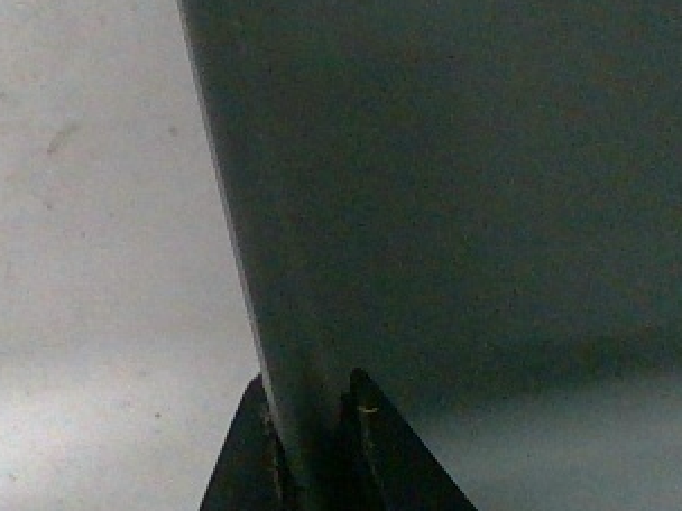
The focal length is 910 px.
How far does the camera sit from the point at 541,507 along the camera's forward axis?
0.339 feet

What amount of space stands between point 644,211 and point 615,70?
2.4 centimetres

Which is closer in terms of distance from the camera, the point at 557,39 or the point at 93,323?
the point at 557,39

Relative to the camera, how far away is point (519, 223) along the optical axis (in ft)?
0.39

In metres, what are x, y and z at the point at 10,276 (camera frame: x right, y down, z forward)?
(-0.071, 0.005, 0.189)

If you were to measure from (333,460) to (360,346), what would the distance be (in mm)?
19

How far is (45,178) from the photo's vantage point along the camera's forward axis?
0.20 meters

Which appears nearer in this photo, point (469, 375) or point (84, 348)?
point (469, 375)

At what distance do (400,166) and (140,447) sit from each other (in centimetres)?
8.1

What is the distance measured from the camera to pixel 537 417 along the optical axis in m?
0.11

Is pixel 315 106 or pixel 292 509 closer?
pixel 292 509

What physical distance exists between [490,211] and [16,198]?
12.3 cm

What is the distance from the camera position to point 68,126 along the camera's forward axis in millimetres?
214

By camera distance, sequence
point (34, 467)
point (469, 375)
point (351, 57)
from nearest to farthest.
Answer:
1. point (469, 375)
2. point (351, 57)
3. point (34, 467)

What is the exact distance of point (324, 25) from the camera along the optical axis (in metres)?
0.13

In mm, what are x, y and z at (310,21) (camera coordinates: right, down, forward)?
(-5, -34, 130)

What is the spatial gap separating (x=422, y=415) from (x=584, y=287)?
28 millimetres

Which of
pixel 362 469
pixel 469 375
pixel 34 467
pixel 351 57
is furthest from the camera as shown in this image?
pixel 34 467

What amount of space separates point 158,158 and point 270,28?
0.09m

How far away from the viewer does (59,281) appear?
186 mm

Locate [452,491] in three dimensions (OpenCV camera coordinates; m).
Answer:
(0.009, 0.020, 0.081)

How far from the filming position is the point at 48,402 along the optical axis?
172 mm

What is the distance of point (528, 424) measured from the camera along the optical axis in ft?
0.36
